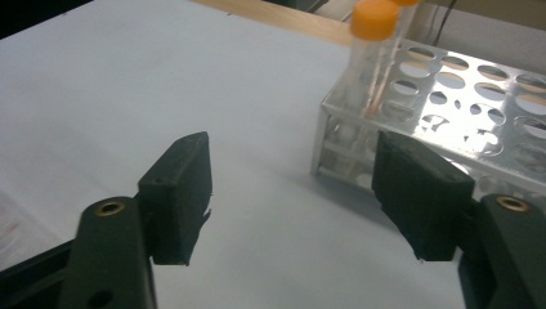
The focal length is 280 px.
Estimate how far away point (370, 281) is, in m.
0.172
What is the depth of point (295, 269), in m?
0.177
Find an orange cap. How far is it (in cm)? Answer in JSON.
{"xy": [366, 31], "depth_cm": 12.7}
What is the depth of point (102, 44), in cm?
34.6
